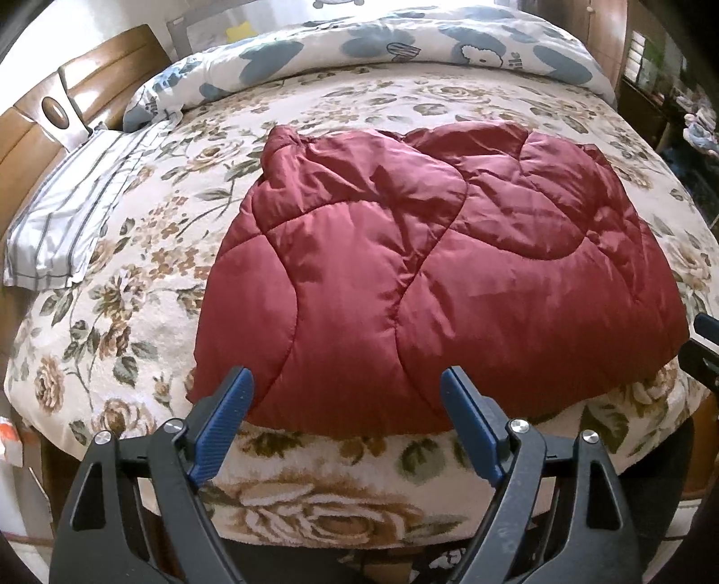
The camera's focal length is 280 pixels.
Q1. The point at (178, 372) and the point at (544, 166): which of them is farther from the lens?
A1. The point at (178, 372)

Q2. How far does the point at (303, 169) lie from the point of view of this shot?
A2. 24.0 centimetres

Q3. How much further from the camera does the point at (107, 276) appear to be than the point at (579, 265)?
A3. 22.8 centimetres

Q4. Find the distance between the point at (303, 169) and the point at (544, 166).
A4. 23.6 centimetres

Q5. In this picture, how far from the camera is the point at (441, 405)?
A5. 14.3 centimetres

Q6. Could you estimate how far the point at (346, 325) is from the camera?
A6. 15.8 centimetres

